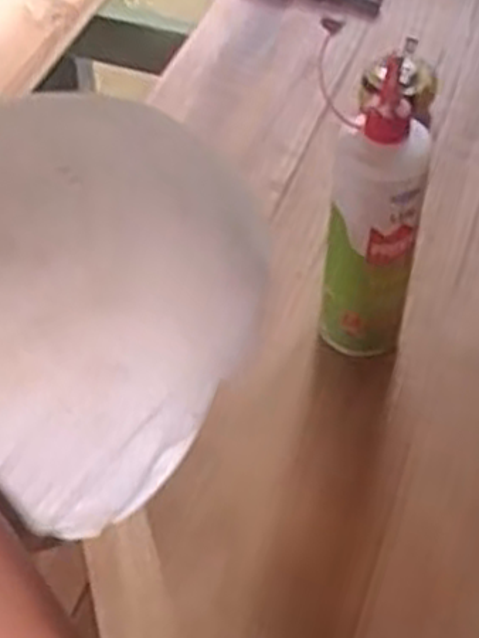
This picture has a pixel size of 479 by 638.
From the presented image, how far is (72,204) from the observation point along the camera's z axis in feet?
1.029

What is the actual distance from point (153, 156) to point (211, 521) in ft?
1.321

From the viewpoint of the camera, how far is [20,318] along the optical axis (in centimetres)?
31.2

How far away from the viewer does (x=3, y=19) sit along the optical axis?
3.699ft

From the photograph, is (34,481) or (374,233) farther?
(374,233)

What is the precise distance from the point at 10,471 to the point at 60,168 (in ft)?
0.326

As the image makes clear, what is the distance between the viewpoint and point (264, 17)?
1163mm

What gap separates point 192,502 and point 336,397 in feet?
0.460

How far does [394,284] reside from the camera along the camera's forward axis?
0.717 meters

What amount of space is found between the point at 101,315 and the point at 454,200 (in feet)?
2.193

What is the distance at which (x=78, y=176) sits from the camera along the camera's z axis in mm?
317

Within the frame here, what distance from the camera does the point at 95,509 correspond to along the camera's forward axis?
356mm

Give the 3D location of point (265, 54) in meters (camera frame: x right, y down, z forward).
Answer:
(0.029, -0.283, 1.125)

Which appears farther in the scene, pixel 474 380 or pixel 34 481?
pixel 474 380

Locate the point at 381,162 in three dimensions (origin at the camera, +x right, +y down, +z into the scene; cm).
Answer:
(9.3, -10.1, 66.5)

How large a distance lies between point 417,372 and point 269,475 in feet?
0.556

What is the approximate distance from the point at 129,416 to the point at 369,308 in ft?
1.425

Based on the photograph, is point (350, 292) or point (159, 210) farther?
point (350, 292)

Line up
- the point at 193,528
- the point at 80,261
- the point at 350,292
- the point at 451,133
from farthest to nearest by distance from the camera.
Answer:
the point at 451,133
the point at 350,292
the point at 193,528
the point at 80,261

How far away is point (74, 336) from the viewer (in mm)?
312

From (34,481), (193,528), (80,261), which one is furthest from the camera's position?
(193,528)

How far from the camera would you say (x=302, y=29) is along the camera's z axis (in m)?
1.112

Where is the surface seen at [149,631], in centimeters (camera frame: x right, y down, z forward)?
(-5.0, 17.2, 54.5)
